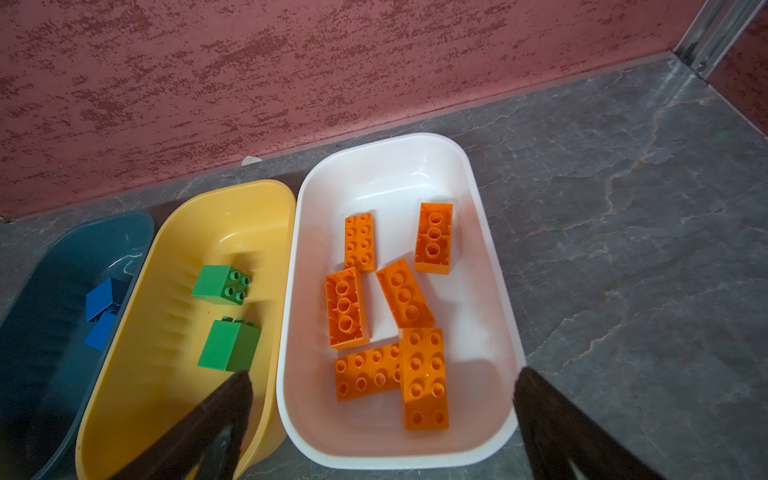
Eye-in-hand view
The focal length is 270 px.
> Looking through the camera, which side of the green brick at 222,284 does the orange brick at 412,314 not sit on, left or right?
left
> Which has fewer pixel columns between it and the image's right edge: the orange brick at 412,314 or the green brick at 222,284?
the orange brick
